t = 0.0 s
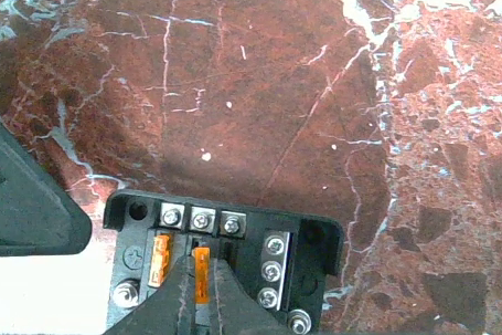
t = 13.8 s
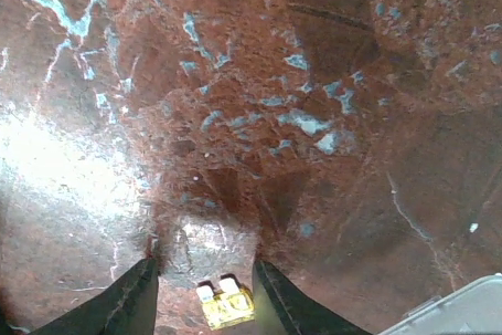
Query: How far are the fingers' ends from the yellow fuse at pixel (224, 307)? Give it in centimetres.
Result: 2.2
